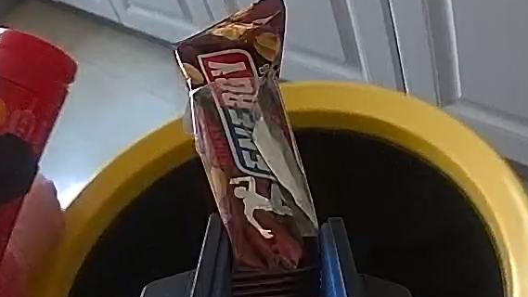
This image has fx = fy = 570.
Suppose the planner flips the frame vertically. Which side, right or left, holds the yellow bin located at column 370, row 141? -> right
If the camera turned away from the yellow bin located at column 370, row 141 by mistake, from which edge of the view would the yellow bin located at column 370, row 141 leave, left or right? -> right
